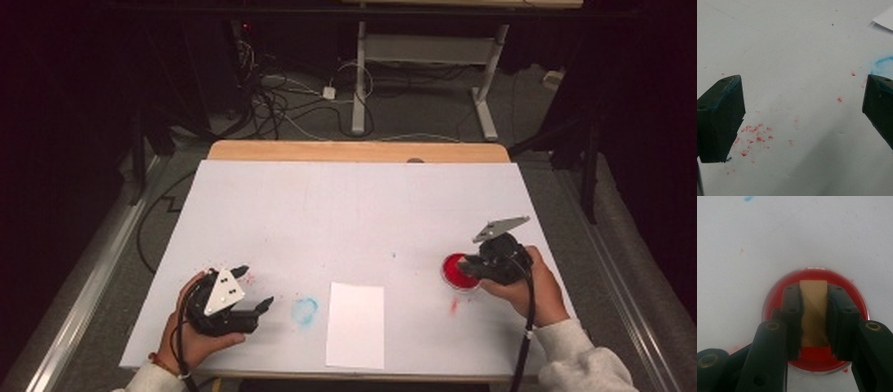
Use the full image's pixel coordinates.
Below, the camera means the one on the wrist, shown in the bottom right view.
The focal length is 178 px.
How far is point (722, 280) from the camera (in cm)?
15.1
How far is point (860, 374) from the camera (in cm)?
6.9
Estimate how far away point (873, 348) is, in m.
0.060
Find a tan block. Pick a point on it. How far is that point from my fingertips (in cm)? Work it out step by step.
Where the fingertips would meet: at (812, 304), depth ~ 11.2 cm
Tan block: at (813, 313), depth ~ 9.7 cm
Forward = object depth - fingertip depth = 9.7 - 11.2 = -1.5 cm
Right of the fingertips ~ 0.0 cm
Down from the fingertips ~ 0.4 cm
Straight-line distance = sqrt(forward**2 + right**2 + down**2) = sqrt((-1.5)**2 + 0.0**2 + 0.4**2) = 1.6 cm
